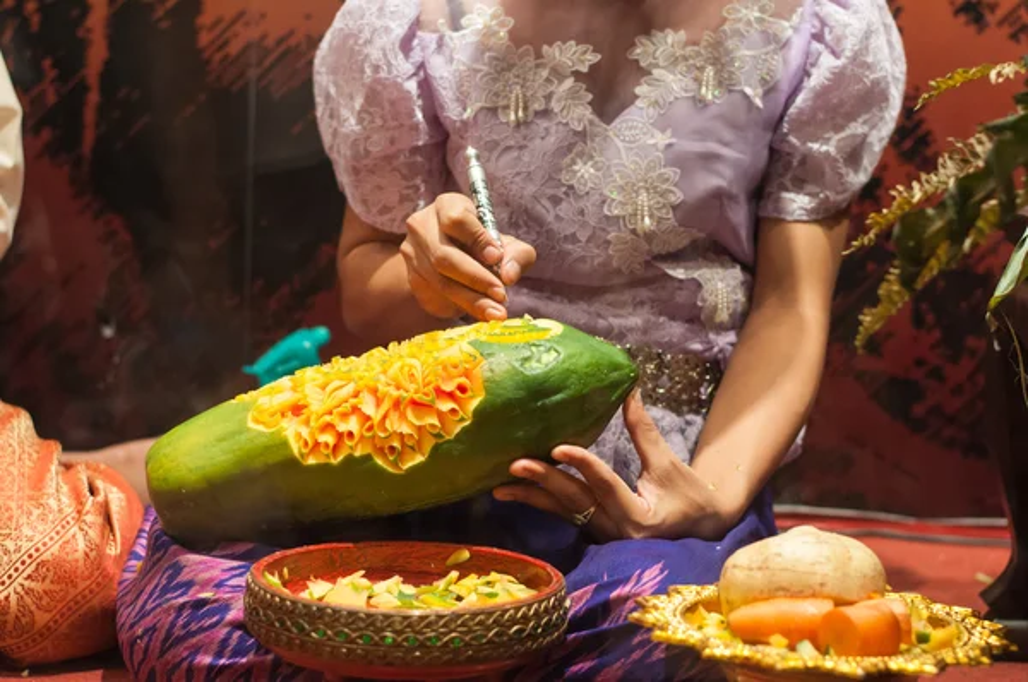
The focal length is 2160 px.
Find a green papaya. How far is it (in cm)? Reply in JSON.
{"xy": [386, 429], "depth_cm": 163.8}
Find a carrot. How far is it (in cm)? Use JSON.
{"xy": [778, 619], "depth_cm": 135.9}
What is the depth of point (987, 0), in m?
2.214
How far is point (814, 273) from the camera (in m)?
1.943
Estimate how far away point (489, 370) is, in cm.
164.6
